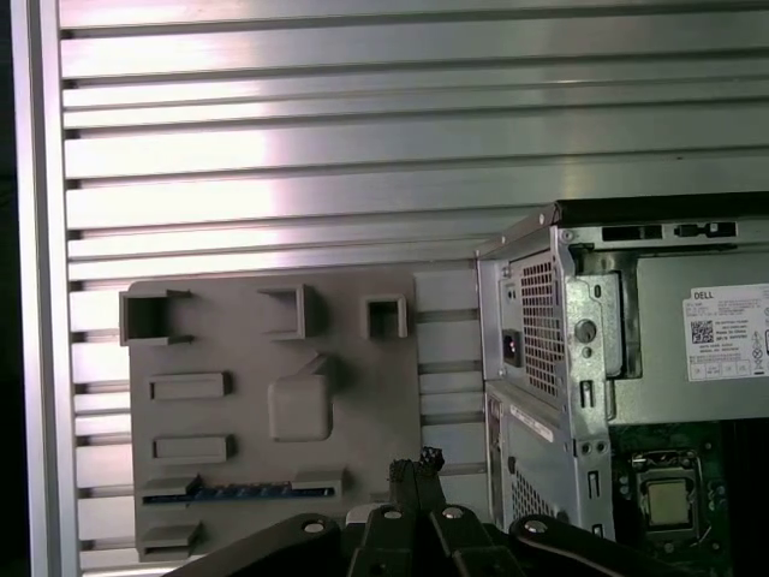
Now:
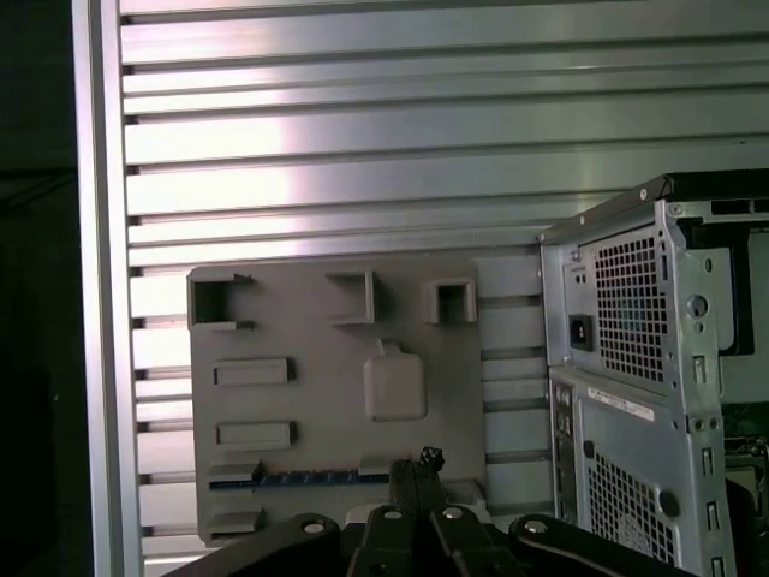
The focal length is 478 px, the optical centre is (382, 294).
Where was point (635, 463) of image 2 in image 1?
[541, 482]
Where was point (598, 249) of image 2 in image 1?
[523, 267]
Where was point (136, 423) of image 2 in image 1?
[75, 437]
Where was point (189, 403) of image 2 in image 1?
[128, 417]
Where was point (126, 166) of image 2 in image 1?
[67, 180]
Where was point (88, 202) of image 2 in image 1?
[28, 216]
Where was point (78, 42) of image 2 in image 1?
[18, 55]
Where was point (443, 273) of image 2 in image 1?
[376, 289]
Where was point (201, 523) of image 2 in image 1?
[137, 537]
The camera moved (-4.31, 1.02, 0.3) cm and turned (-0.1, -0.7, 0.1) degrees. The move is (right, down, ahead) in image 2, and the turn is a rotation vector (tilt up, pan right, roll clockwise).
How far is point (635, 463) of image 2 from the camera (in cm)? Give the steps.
Same point in image 1: (541, 482)
Lens distortion: small
Corrected for the turn = (541, 482) rotated by (0.1, 0.7, -0.1) degrees = (548, 482)
Disparity in x = 548 - 635 = -87 px
Pixels from centre = 548 - 382 = 166 px
Depth = (focal length * move right - pixels from centre * move ahead) / disparity = (478 * (-4.31) - 166 * 0.3) / (-87) = (-2060.18 - 49.8) / (-87) = -2109.98 / (-87) = 24.3 cm
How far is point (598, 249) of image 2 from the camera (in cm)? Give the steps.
Same point in image 1: (523, 267)
Lens distortion: small
Corrected for the turn = (523, 267) rotated by (0.1, 0.7, -0.1) degrees = (529, 266)
Disparity in x = 529 - 598 = -69 px
Pixels from centre = 529 - 382 = 147 px
Depth = (focal length * move right - pixels from centre * move ahead) / disparity = (478 * (-4.31) - 147 * 0.3) / (-69) = (-2060.18 - 44.1) / (-69) = -2104.28 / (-69) = 30.5 cm
